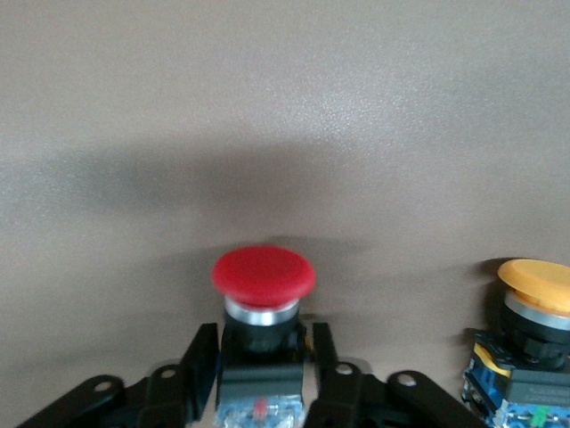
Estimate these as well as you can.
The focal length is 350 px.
Input: Distance of the surface at (275, 217) from the lens? Say it as you would aloud.
Output: One hundred fifty-one millimetres
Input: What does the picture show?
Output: A black gripper is around a push button with a red cap, and another button with a yellow-orange cap is at the right edge.
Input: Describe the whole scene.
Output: Two black gripper fingers reach in from the bottom, on either side of a red mushroom-shaped push button with a silver collar and a partly clear base. A similar button with a yellow-orange cap is partly cut off at the right edge. The rest of the view is a mostly empty grey surface with soft shadows and a patch of glare.
Input: Compute the depth of the surface at (426, 89) in camera coordinates. Say it as you would aloud.
Output: One hundred forty-one millimetres
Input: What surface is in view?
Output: It is a plain, slightly shiny grey surface.
